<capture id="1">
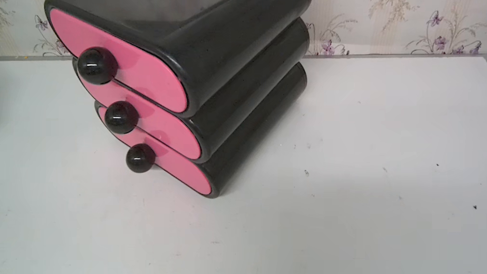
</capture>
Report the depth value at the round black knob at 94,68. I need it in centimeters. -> 26.5
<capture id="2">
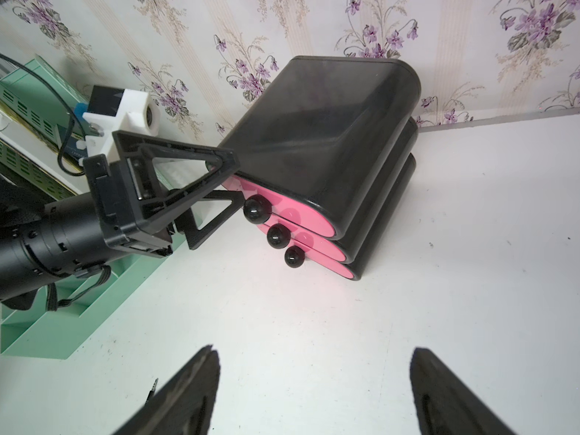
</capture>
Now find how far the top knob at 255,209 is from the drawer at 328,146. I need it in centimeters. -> 9.3
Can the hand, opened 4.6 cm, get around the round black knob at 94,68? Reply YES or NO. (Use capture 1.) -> YES
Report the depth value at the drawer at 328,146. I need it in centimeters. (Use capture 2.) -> 23.8
